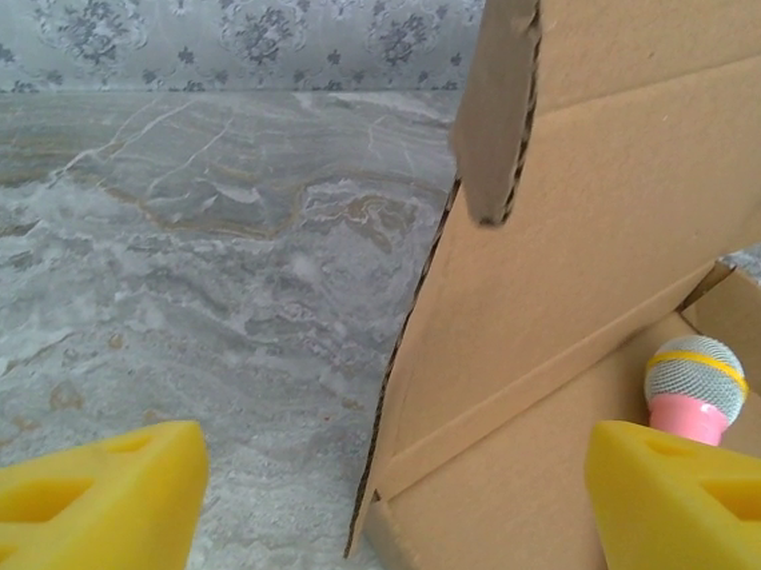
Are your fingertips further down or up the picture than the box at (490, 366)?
down

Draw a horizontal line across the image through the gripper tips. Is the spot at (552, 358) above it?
yes

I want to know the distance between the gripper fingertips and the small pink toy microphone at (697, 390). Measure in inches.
approximately 9.7 in

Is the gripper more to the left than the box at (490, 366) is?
yes

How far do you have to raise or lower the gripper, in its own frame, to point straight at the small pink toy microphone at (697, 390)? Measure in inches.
down 4.4 in

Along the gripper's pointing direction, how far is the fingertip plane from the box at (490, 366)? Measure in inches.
approximately 4.1 in

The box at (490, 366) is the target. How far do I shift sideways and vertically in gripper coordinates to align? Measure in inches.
right 1.5 in; down 2.4 in

